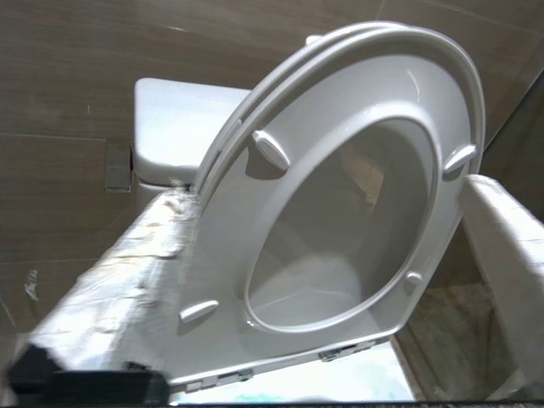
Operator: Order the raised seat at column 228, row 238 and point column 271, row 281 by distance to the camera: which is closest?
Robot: raised seat at column 228, row 238
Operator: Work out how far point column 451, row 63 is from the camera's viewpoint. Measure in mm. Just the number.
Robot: 310
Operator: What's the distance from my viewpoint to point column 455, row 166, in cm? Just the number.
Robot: 39
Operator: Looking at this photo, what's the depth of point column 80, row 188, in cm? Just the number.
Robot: 69
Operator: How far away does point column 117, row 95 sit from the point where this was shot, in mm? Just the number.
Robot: 577
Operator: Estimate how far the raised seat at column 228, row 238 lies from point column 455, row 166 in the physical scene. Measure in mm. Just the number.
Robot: 255
